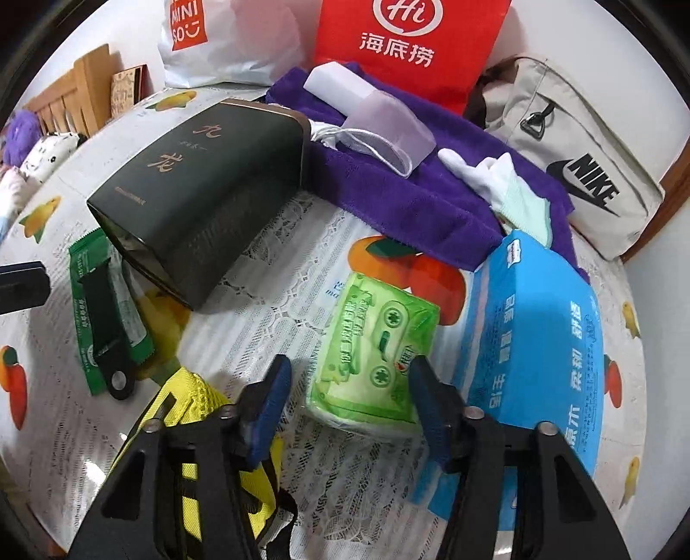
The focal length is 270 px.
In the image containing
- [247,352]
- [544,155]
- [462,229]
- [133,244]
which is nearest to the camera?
[133,244]

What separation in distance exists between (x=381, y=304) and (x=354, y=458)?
3.05 inches

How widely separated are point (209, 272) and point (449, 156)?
23.2 centimetres

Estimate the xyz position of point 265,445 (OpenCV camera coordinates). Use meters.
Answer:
(-0.028, 0.049, 0.073)

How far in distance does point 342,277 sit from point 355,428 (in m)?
0.088

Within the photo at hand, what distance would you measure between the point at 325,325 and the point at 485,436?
99 millimetres

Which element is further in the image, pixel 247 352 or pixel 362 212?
pixel 362 212

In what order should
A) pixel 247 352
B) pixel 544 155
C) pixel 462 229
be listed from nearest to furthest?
pixel 247 352 → pixel 462 229 → pixel 544 155

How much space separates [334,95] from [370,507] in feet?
1.072

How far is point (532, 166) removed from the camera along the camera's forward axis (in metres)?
0.251

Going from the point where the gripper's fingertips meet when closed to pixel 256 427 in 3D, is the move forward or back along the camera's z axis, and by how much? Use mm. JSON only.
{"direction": "back", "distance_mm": 58}

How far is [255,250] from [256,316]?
0.043 m

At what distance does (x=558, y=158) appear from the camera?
0.742 feet

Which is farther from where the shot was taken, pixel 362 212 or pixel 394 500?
pixel 362 212

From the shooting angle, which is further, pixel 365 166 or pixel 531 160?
pixel 531 160

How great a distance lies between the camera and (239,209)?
121mm

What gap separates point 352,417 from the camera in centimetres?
9.9

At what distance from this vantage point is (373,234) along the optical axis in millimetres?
178

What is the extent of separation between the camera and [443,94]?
26.2cm

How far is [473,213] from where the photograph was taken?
19.8 cm

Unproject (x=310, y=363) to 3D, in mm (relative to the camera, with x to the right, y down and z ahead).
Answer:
(-21, 36, 131)

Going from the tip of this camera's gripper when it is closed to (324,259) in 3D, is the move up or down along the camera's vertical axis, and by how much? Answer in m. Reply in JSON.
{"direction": "up", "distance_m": 0.057}

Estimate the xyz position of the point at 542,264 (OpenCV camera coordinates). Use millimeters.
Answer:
(105, -16, 118)

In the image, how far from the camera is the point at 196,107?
0.764ft

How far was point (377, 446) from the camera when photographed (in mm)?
117

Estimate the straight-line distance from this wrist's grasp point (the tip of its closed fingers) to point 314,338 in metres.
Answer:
0.025

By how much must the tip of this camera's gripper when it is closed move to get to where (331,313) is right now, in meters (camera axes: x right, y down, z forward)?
(-0.012, -0.025, 0.017)
